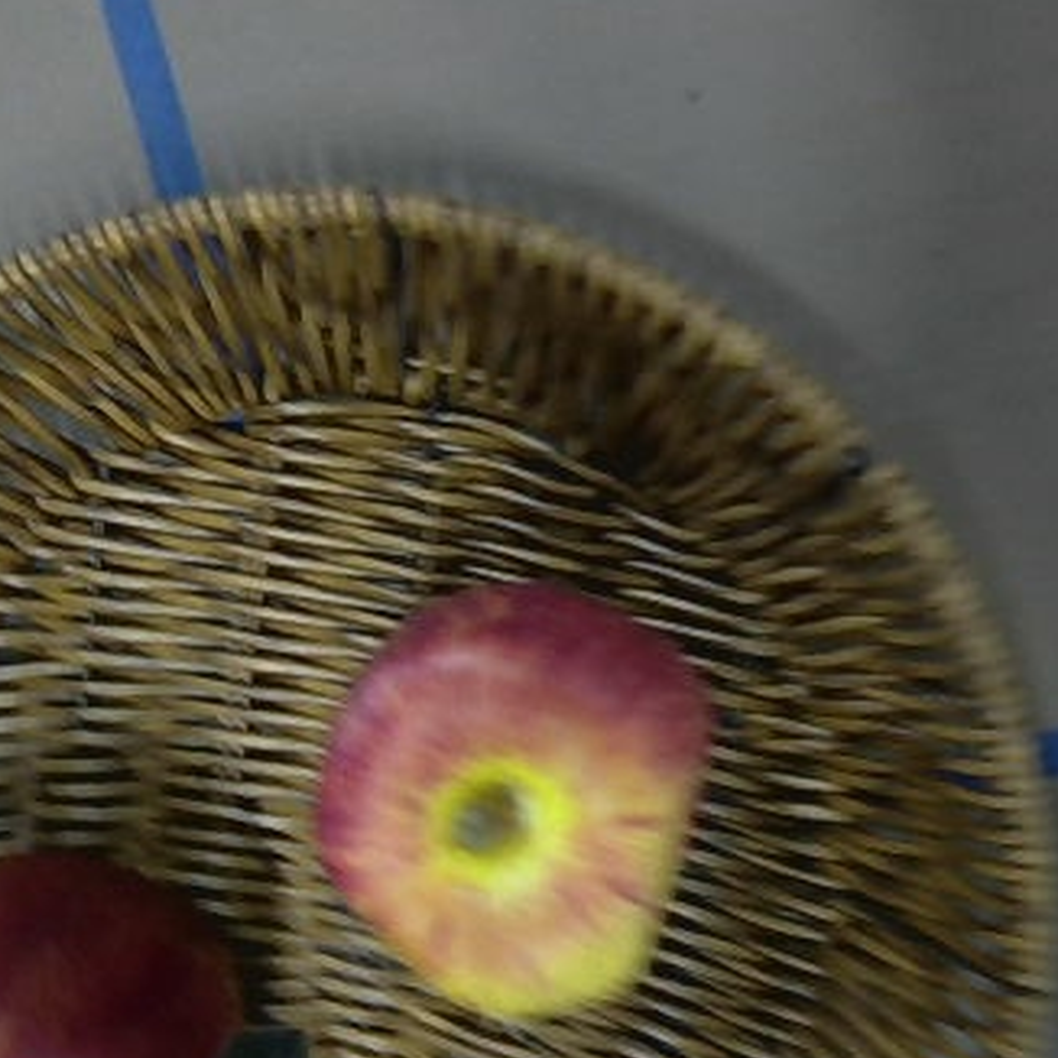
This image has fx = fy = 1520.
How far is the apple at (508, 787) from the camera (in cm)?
26.5
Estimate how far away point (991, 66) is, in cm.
28.7
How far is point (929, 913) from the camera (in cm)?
29.9
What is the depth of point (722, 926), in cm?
31.4
